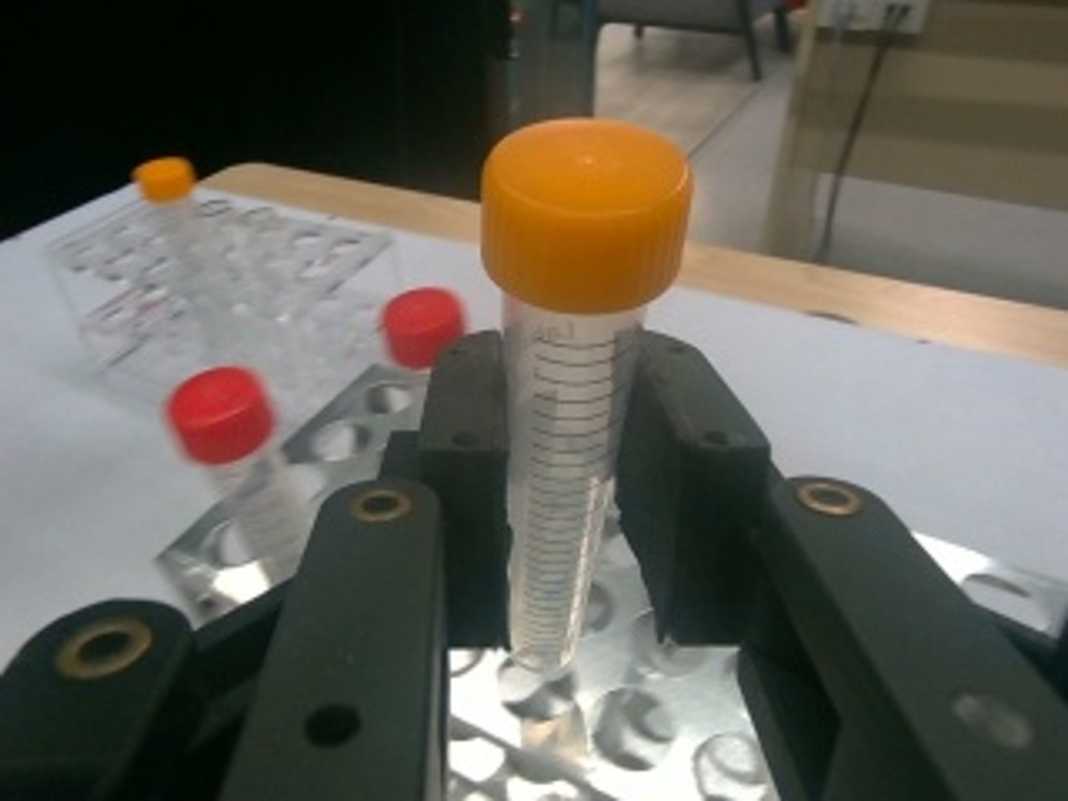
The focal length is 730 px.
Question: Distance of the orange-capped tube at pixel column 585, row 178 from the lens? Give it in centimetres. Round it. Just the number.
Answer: 7

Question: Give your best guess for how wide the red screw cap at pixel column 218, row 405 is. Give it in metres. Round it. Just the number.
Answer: 0.02

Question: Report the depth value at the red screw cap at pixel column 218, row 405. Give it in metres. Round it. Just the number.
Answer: 0.15

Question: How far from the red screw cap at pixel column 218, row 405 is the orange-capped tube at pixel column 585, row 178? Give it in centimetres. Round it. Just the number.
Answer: 11

